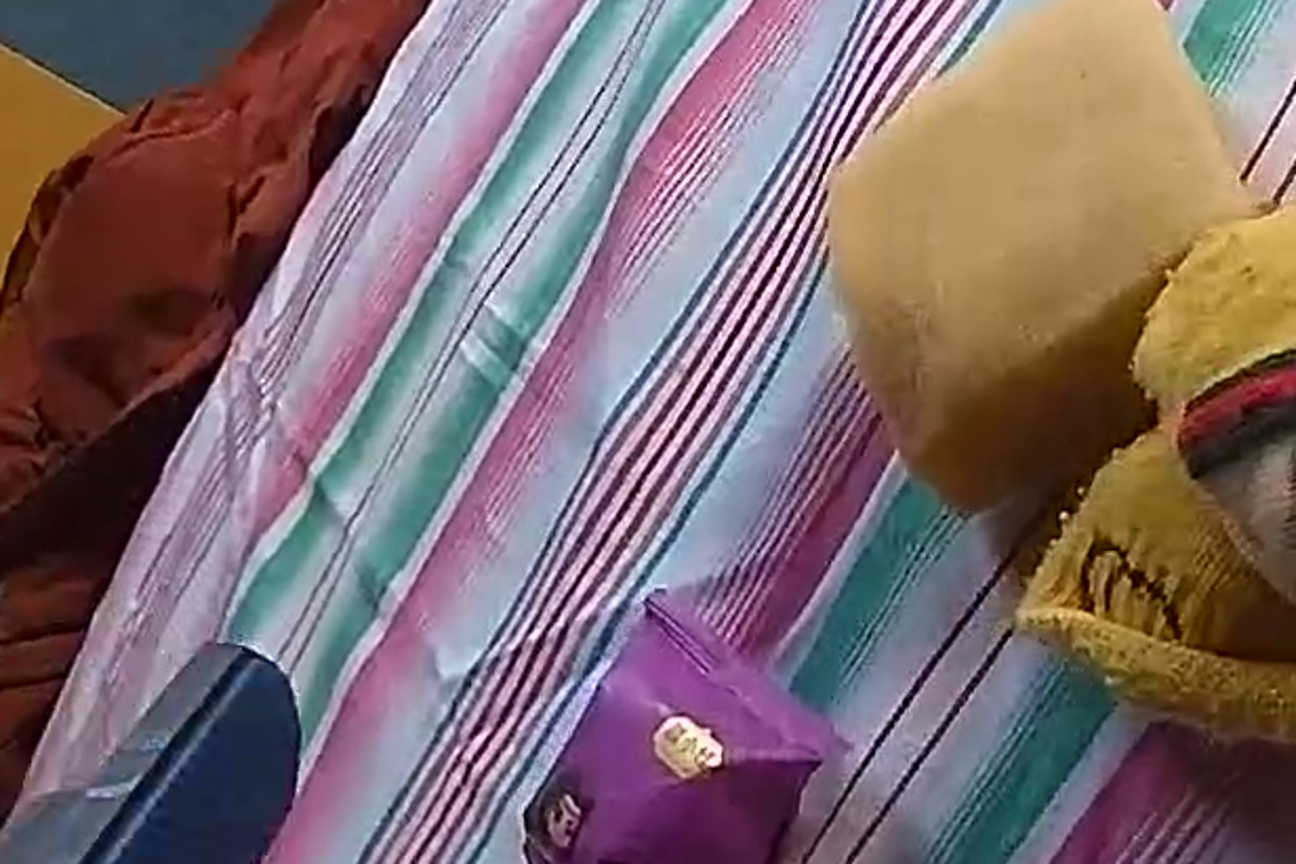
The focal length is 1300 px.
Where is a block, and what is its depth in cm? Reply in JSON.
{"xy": [1029, 236], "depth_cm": 18.8}
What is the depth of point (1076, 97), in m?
0.191
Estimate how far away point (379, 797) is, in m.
0.289
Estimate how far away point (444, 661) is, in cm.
29.1
